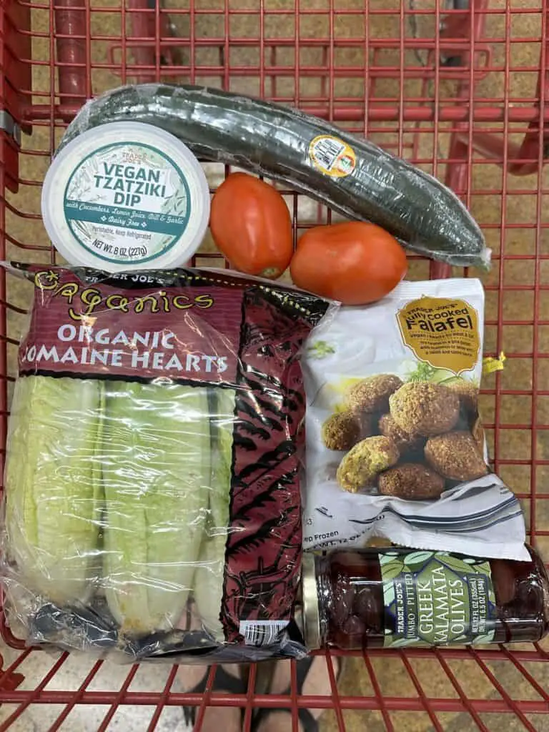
Operator: What's the depth to the bag of falafel near x=404, y=427, in cm?
Robot: 66.7
Operator: what is distance of the roma tomato near x=348, y=262 to the camera
In cm, please.
Robot: 65.8
Operator: How far does the dip container lid near x=125, y=199 lie from the point of view of this shot, in cm?
Robot: 66.1
Operator: Depth estimate for the surface at x=445, y=531, please. In cm, please.
Robot: 65.7
Operator: Can you tell how far the surface at x=216, y=616 is from the camera, in cm?
Robot: 60.5
Operator: Find the distance between the surface at x=256, y=585 and the camera. In cm, please.
Robot: 60.8
